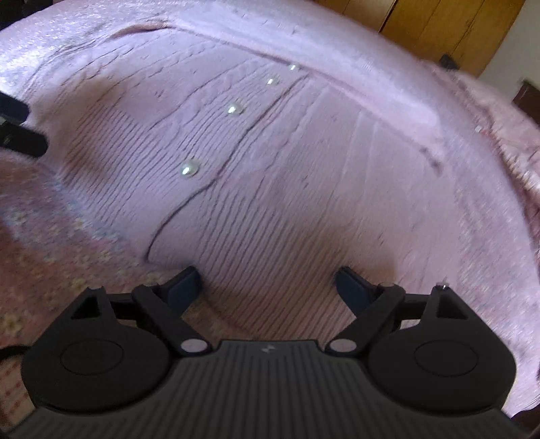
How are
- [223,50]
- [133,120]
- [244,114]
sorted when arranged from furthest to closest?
[223,50], [244,114], [133,120]

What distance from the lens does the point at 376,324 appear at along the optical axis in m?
0.064

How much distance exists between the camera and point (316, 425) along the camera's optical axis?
0.033 meters

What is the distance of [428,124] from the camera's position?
0.336 m

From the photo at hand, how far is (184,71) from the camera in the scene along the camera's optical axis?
19.9cm

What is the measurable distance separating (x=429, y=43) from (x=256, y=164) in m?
3.145

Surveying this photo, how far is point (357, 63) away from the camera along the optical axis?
1.272 feet

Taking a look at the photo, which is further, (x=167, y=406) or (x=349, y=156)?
(x=349, y=156)

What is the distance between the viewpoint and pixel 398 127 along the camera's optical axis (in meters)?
0.272

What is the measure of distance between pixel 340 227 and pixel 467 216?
20.1cm

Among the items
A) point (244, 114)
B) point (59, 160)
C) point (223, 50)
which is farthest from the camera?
point (223, 50)

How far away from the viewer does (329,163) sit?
184mm

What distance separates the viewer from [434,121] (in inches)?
14.31

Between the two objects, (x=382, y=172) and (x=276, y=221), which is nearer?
(x=276, y=221)

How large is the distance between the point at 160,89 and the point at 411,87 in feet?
1.766

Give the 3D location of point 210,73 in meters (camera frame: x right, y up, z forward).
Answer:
(-0.054, 0.130, 0.207)

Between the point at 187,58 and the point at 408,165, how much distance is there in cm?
25.2

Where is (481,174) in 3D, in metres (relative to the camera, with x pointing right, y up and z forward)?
(0.398, 0.072, 0.344)

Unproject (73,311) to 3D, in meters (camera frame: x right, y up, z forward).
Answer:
(-0.065, -0.033, 0.060)

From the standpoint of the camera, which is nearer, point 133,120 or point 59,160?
point 59,160

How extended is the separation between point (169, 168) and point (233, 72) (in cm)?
13.9

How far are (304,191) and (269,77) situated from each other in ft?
0.484

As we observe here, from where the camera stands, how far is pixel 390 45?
0.961m
